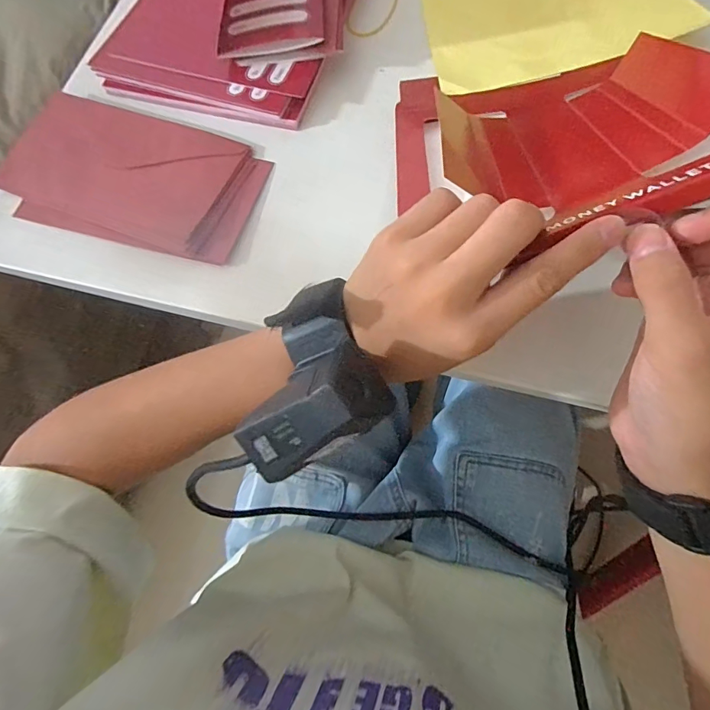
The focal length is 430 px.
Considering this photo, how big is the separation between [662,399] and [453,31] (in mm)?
347

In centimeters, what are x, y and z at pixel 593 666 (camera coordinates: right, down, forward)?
(15.6, 19.6, 28.9)

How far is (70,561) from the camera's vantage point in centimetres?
23.9

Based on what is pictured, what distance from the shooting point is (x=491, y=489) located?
367 mm

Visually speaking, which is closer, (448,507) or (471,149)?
(471,149)

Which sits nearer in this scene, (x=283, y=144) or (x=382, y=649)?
(x=382, y=649)

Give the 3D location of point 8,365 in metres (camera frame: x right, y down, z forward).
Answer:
(-0.384, 0.004, 0.550)

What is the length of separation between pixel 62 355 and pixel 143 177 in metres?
0.328

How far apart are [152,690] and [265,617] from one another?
0.072 m

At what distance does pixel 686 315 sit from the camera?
0.462ft

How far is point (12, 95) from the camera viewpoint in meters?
0.545

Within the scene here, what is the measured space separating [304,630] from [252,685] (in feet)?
0.140

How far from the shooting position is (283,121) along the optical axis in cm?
33.0

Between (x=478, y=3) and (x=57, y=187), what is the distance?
377 mm

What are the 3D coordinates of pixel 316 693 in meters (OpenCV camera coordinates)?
(-0.016, 0.170, 0.250)

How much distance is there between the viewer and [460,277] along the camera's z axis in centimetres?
15.8

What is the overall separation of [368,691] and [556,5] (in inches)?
19.84

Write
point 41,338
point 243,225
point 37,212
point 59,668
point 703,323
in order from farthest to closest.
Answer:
1. point 41,338
2. point 37,212
3. point 243,225
4. point 59,668
5. point 703,323

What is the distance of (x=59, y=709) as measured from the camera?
0.204 meters

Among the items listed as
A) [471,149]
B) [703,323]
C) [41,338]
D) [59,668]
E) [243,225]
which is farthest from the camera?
[41,338]

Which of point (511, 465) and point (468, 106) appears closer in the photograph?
point (468, 106)

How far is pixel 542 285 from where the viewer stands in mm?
158

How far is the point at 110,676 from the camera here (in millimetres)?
227
